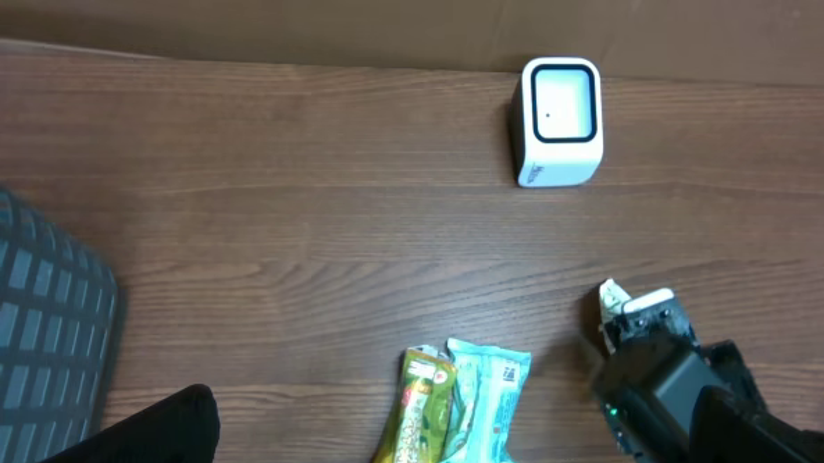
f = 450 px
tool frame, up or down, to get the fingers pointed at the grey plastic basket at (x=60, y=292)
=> down
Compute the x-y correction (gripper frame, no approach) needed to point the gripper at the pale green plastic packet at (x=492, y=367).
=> 4.5 cm to the right, 22.5 cm down
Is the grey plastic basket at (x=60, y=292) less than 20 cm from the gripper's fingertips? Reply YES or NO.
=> NO
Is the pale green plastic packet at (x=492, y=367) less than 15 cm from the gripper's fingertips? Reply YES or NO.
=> NO
